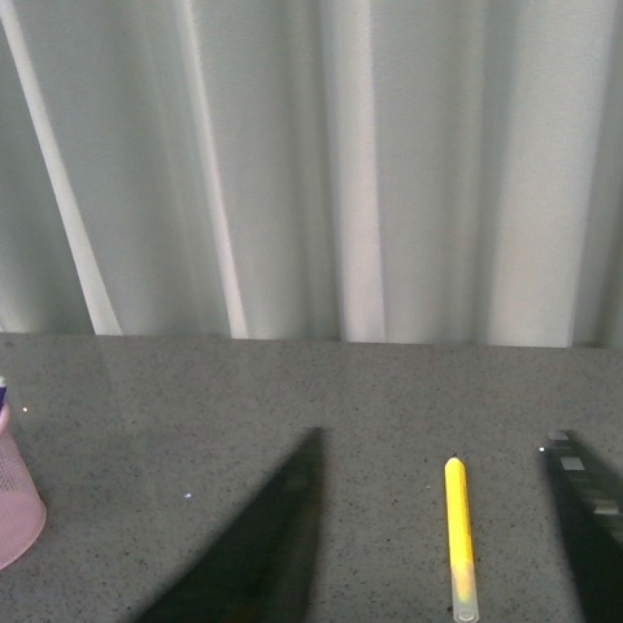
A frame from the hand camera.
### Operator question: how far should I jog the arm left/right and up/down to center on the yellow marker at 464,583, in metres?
right: 0.043 m and down: 0.259 m

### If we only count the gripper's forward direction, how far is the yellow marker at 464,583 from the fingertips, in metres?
about 0.158 m

